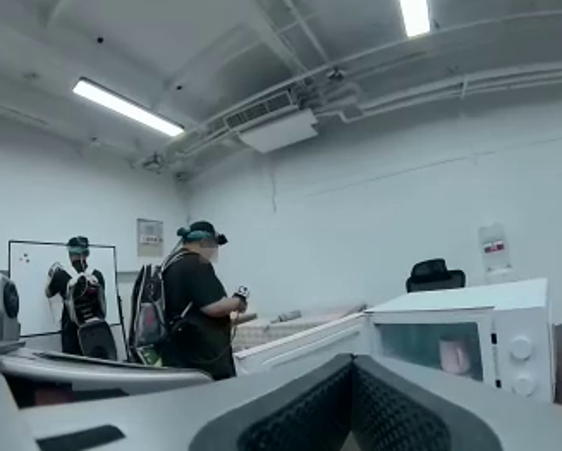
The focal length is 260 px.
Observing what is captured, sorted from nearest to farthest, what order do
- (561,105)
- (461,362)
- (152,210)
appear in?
(461,362)
(561,105)
(152,210)

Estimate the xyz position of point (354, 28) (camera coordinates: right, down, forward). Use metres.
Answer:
(0.668, -2.150, 2.376)

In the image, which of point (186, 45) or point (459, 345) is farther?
point (186, 45)

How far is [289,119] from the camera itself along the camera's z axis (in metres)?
2.86

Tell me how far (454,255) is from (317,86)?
2432mm

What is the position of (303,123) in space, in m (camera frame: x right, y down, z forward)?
(0.221, -1.179, 2.926)

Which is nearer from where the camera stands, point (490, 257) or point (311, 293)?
point (490, 257)

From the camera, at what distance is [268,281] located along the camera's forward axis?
140.25 inches

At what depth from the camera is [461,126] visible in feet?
7.79

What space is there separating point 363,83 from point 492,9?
5.934ft

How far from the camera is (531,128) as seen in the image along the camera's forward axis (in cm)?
189.4

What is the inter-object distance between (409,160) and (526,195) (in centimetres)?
136.5

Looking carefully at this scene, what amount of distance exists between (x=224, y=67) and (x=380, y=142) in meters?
2.01

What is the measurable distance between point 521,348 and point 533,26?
3.63 meters

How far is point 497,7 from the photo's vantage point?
1.76 metres

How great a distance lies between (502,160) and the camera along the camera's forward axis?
81.43 inches

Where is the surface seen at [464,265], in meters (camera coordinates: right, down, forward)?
(1.858, 0.420, 2.199)

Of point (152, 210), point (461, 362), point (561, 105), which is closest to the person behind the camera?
point (461, 362)

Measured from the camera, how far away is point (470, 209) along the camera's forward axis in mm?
2232

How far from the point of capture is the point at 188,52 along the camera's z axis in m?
2.55

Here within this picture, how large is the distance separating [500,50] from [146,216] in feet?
17.16

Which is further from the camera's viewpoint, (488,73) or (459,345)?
(488,73)

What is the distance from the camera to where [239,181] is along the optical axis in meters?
4.06
